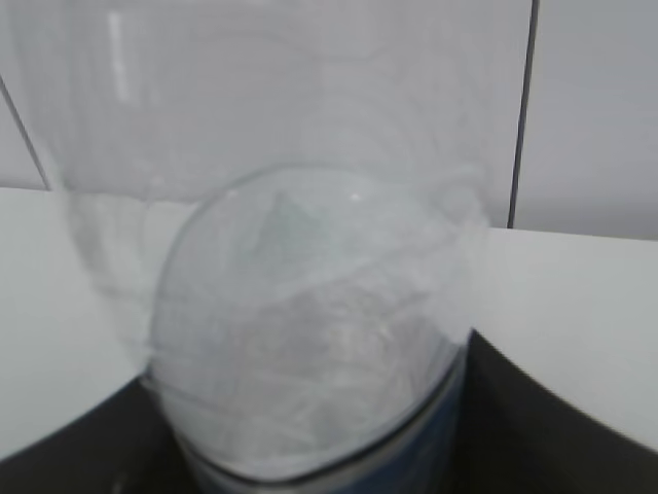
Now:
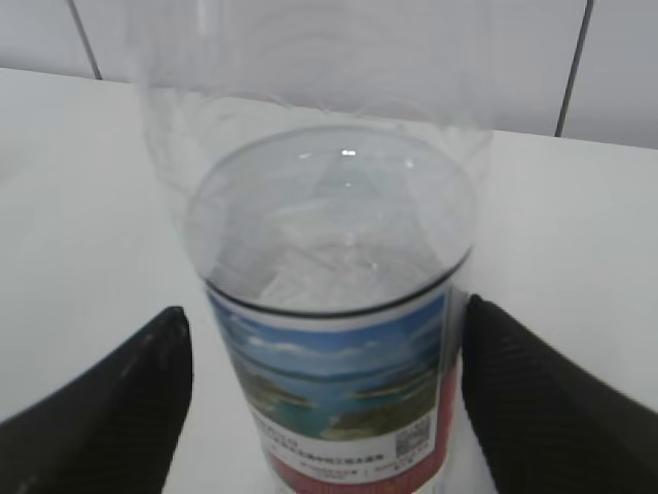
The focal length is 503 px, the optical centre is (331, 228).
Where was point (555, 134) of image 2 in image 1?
[507, 225]
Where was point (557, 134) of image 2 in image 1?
[510, 225]
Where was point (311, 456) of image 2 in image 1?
out of view
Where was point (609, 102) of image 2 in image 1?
[555, 194]
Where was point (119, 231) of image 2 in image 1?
[61, 368]
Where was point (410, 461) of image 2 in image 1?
out of view
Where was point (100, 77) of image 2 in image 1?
[48, 188]
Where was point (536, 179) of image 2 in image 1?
[492, 279]
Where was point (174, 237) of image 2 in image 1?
[119, 372]
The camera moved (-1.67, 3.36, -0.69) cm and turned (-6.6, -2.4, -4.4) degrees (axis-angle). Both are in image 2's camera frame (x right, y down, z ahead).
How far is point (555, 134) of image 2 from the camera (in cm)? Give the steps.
Same point in image 1: (507, 225)
Lens distortion: small
Corrected for the turn = (507, 225) rotated by (6.6, 2.4, 4.4) degrees = (534, 181)
Shift in y = 181 - 134 = 47 px
Pixels from centre = 181 - 228 = -47 px
Depth = (focal length * move down - pixels from centre * move ahead) / shift = (503 * 3.36 - (-47) * (-0.69)) / 47 = (1690.08 - 32.43) / 47 = 1657.65 / 47 = 35.3 cm
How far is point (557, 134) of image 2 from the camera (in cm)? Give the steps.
Same point in image 1: (510, 225)
Lens distortion: small
Corrected for the turn = (510, 225) rotated by (6.6, 2.4, 4.4) degrees = (537, 181)
Shift in y = 181 - 134 = 47 px
Pixels from centre = 181 - 228 = -47 px
Depth = (focal length * move down - pixels from centre * move ahead) / shift = (503 * 3.36 - (-47) * (-0.69)) / 47 = (1690.08 - 32.43) / 47 = 1657.65 / 47 = 35.3 cm
